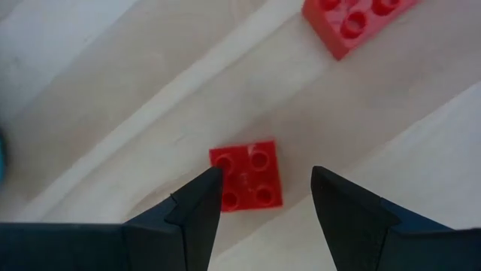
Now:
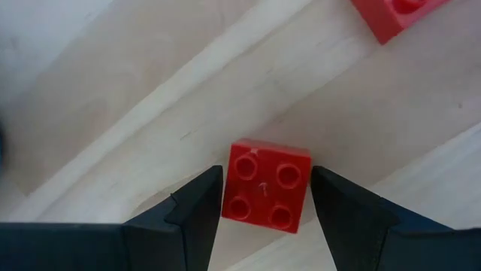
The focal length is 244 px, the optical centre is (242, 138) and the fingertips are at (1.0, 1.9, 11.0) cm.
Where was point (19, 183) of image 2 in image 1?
[21, 190]
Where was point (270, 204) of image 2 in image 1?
[252, 188]
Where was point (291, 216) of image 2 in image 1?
[272, 192]
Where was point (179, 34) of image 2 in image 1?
[169, 53]
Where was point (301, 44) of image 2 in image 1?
[273, 60]
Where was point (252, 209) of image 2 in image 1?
[239, 197]
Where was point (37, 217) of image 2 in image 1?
[40, 219]
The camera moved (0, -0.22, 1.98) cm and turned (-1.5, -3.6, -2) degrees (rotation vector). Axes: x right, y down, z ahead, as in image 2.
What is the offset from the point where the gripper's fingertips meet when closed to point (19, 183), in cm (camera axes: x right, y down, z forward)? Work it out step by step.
Match in image 1: (21, 190)
Lens distortion: small
Without the rotation = (21, 190) rotated by (1.5, 3.6, 2) degrees = (47, 174)
Shift in x = 47 - 19 = 28 px
Pixels from centre = 47 - 242 = -195 px
Depth = (focal length · move right - pixels from centre · move ahead) / shift = (244 · 0 - (-195) · 1.98) / 28 = (0 - (-386.1)) / 28 = 386.1 / 28 = 13.8 cm
Right of the camera ≈ -12.8 cm
Down from the camera ≈ 2.6 cm
From the fingertips = (right, down, depth) - fingertips = (-12.8, 2.6, 13.8) - (1.0, 1.9, 11.0) = (-13.8, 0.7, 2.8) cm
Is that point where the fingertips would close? no
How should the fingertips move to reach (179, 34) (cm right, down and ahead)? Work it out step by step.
Match in image 1: (169, 53)
Lens distortion: small
Without the rotation = (169, 53) rotated by (1.5, 3.6, 2) degrees = (188, 45)
Shift in y = 45 - 34 = 11 px
Pixels from centre = 45 - 138 = -93 px
Depth = (focal length · move down - pixels from centre · move ahead) / shift = (244 · (-0.22) - (-93) · 1.98) / 11 = (-53.68 - (-184.14)) / 11 = 130.46 / 11 = 11.9 cm
Right of the camera = (x - centre x) · depth / focal length = (179 - 242) · 11.9 / 244 = -3.1 cm
Down from the camera = (y - centre y) · depth / focal length = (34 - 138) · 11.9 / 244 = -5.1 cm
From the fingertips = (right, down, depth) - fingertips = (-3.1, -5.1, 11.9) - (1.0, 1.9, 11.0) = (-4.1, -7.0, 0.9) cm
Is that point where the fingertips would close? no
